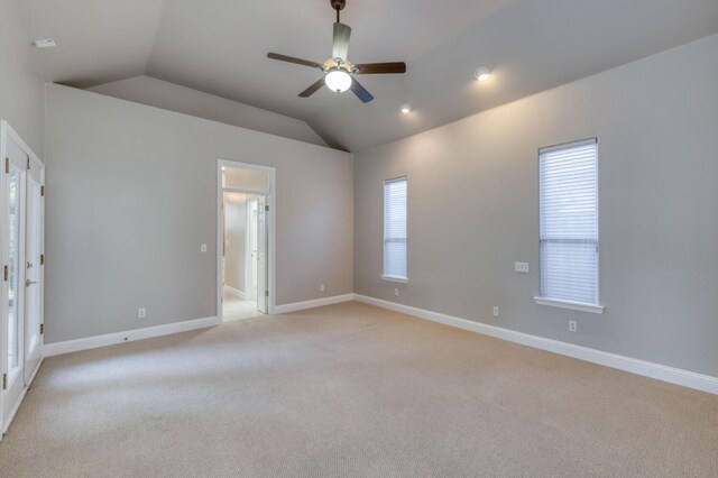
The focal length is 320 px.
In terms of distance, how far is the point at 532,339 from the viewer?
4008mm

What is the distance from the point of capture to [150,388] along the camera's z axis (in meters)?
2.90

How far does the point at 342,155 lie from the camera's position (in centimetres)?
656

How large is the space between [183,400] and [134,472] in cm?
86

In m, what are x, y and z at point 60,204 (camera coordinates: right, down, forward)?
(-3.50, -0.40, 3.72)

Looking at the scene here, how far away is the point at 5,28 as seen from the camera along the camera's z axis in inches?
87.8

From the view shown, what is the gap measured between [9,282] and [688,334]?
5796mm

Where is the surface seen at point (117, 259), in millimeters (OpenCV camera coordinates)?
(-3091, 265, 4070)

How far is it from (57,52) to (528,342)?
20.1 ft

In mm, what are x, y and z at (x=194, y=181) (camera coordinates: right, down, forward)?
(-2426, -853, 4699)

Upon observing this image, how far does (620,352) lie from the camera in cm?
333

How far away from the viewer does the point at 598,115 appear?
346 cm

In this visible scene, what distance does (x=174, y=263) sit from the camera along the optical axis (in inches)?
178

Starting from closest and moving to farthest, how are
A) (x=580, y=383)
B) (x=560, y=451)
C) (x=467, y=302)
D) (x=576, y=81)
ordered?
(x=560, y=451)
(x=580, y=383)
(x=576, y=81)
(x=467, y=302)

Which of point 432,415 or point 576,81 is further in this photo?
point 576,81

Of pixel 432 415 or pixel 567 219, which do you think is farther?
pixel 567 219

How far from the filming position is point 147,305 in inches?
169

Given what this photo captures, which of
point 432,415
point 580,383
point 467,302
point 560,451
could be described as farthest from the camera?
point 467,302

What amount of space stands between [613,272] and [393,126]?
12.3 feet

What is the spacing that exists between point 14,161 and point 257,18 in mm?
2524

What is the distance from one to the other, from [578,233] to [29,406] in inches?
216

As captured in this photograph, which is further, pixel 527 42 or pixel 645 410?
pixel 527 42

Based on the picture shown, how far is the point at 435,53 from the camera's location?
386 centimetres
